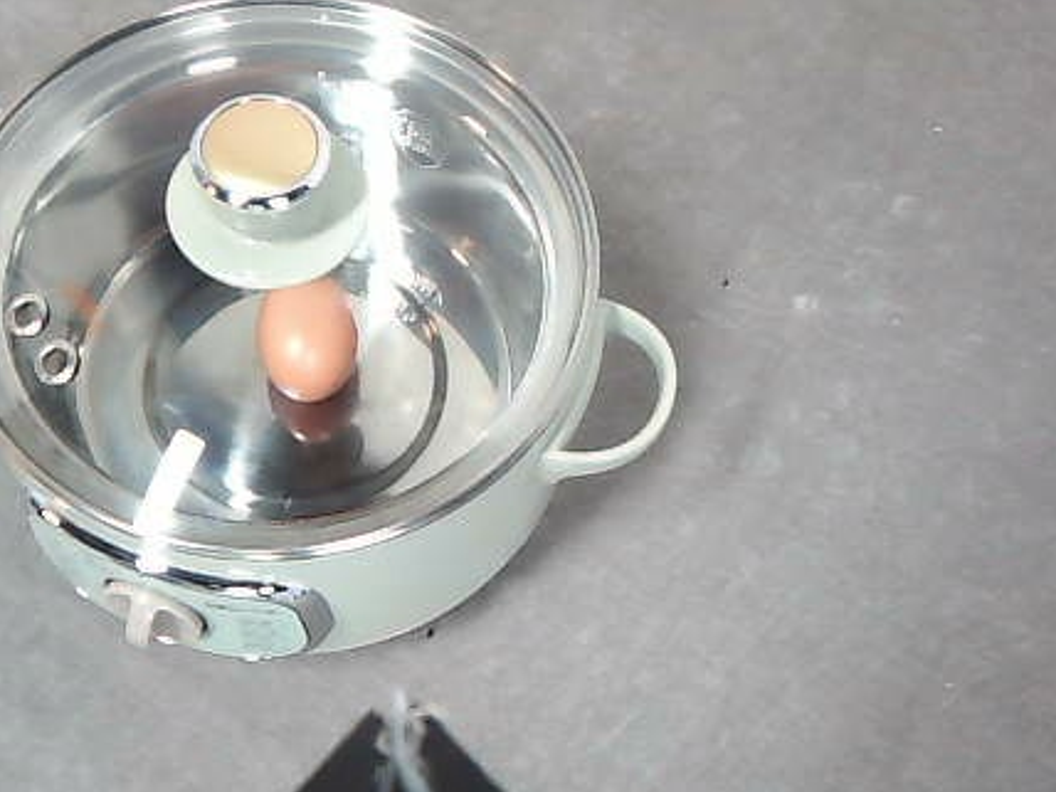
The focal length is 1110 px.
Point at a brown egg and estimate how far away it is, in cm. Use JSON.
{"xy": [309, 339], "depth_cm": 44.6}
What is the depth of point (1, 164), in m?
0.421
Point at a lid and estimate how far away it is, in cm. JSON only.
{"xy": [134, 178], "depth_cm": 45.7}
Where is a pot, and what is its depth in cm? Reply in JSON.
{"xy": [526, 514], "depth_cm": 43.5}
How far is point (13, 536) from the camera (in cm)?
50.8
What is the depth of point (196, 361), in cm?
51.1
